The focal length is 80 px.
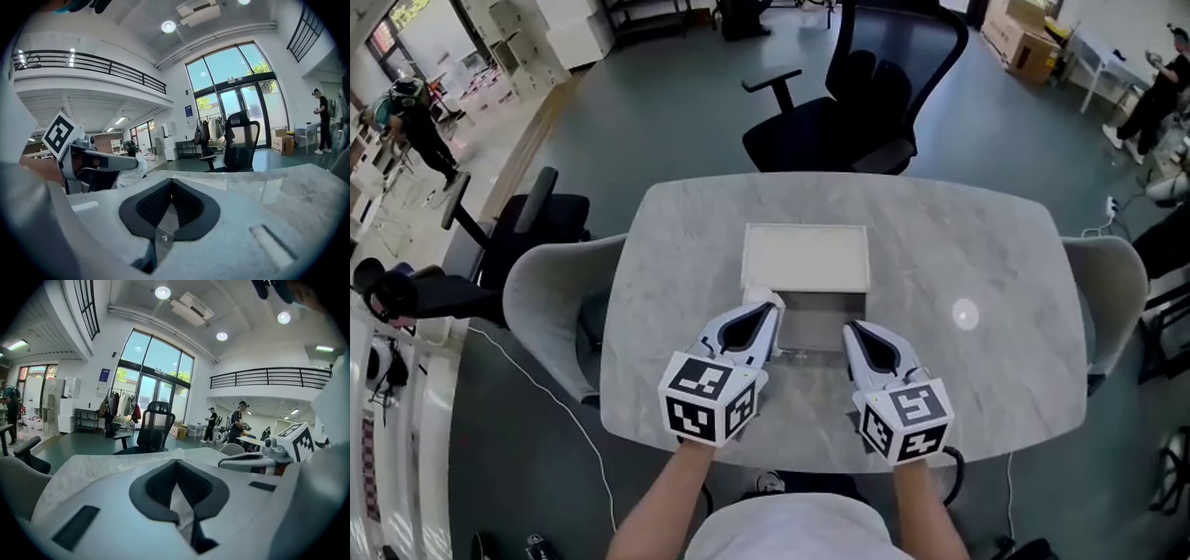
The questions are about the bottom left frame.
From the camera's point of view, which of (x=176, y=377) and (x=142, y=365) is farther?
(x=176, y=377)

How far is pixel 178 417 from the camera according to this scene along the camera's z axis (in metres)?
4.10

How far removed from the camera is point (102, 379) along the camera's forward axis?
2018mm

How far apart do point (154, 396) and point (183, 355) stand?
276.1 cm

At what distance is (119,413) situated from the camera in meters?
2.42

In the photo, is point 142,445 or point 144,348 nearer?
point 142,445

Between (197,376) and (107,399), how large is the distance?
13.479 feet

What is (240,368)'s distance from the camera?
293.8cm

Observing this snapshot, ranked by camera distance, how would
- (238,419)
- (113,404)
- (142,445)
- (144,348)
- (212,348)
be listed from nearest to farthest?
(142,445)
(238,419)
(113,404)
(144,348)
(212,348)

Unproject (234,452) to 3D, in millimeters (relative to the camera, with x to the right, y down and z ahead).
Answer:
(727, 408, 847)

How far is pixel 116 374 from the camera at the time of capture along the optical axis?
7.933 feet

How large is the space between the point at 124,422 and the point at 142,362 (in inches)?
99.31

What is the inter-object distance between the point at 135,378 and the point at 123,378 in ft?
1.49

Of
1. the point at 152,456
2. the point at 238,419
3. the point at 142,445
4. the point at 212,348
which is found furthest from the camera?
the point at 212,348

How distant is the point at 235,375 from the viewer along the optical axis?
10.371ft

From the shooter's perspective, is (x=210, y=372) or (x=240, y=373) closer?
(x=240, y=373)

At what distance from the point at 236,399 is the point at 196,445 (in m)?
3.20

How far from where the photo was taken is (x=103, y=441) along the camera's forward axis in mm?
1710

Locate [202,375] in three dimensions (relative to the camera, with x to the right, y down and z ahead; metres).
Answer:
(1.539, -2.410, 4.084)

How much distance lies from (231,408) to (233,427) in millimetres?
4329

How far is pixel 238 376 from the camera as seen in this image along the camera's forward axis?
3.07 meters

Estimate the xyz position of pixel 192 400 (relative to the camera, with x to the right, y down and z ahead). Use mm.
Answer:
(853, -934, 3994)

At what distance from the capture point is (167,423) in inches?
42.43
